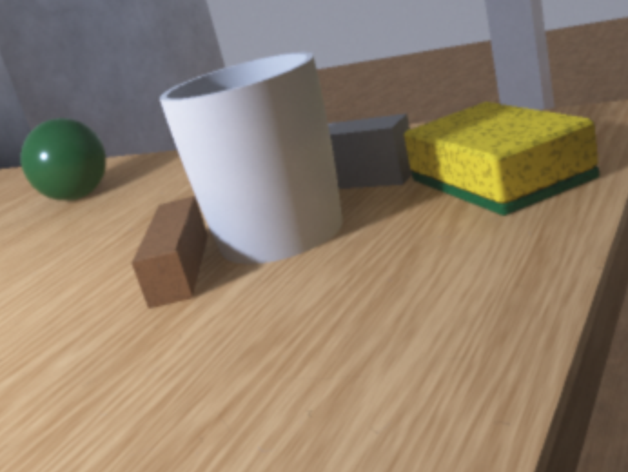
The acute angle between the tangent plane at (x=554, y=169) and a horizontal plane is 88 degrees.
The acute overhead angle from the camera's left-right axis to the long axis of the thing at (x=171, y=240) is 88 degrees.
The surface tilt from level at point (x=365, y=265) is 0 degrees.
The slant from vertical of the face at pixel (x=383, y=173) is 0 degrees.
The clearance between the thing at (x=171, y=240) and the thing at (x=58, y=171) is 16.6 cm.
